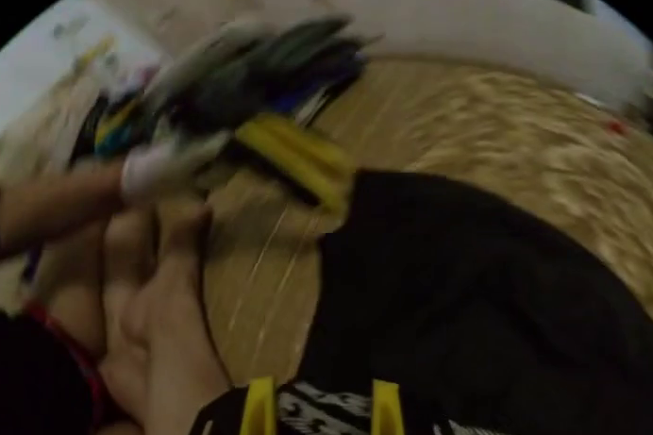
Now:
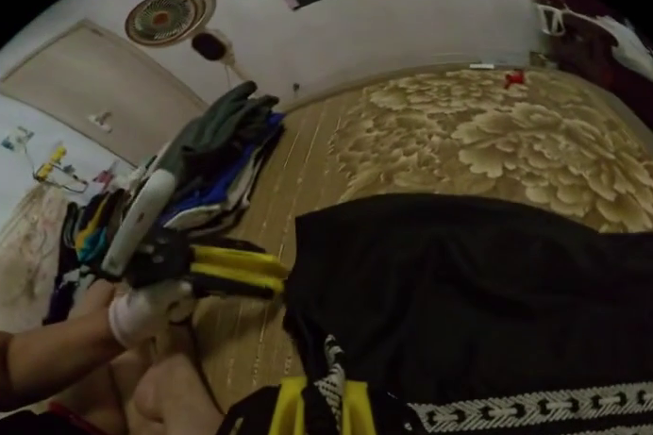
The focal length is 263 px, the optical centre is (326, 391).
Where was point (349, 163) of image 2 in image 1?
[427, 134]
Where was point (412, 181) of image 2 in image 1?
[492, 180]
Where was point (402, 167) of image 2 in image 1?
[484, 161]
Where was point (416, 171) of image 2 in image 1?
[498, 172]
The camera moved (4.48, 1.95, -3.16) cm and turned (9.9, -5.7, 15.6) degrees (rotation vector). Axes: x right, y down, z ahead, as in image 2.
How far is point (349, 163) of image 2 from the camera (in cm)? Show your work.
Same point in image 1: (427, 134)
Lens distortion: too large to triangulate
Estimated depth ≈ 38.6 cm
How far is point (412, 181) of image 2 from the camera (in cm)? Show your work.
Same point in image 1: (492, 180)
Lens distortion: too large to triangulate
Estimated depth ≈ 31.5 cm
